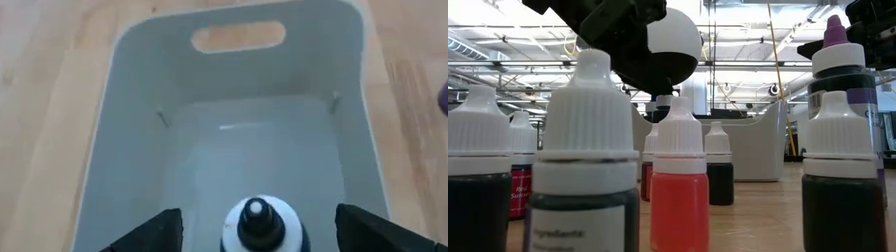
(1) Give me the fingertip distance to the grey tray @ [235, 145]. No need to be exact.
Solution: 13 centimetres
